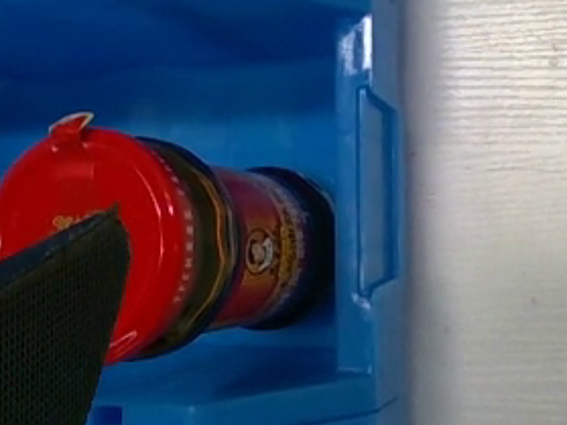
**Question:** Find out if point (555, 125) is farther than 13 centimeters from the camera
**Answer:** Yes.

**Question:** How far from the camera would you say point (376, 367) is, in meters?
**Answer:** 0.277 meters or so.

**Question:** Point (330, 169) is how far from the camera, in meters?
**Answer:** The camera is 0.343 meters from point (330, 169).

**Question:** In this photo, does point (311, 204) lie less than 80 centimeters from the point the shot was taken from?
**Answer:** Yes.

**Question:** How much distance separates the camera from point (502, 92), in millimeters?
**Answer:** 314 millimeters.

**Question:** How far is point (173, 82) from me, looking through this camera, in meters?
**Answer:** 0.378 meters.

